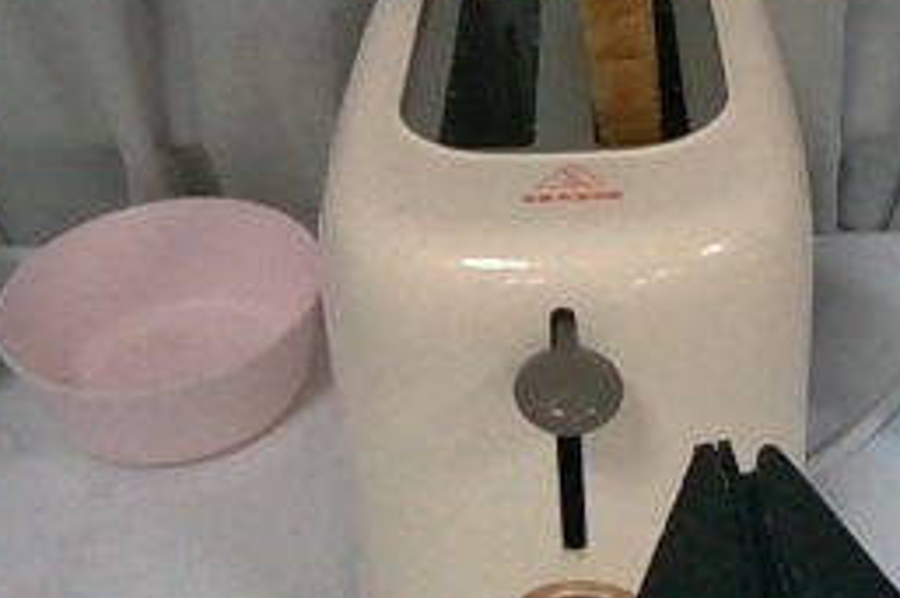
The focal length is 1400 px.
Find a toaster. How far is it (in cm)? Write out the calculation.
Pixel: (562, 309)
Endpoints: (327, 305), (807, 305)
Size in the image = 807 - 327 = 480 px
Physical size: about 11.8 cm
Depth = focal length * physical size / size in the image = 1400 * 11.8 / 480 = 34.4 cm
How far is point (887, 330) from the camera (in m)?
0.538
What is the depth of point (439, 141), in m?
0.365
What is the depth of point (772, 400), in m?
0.352
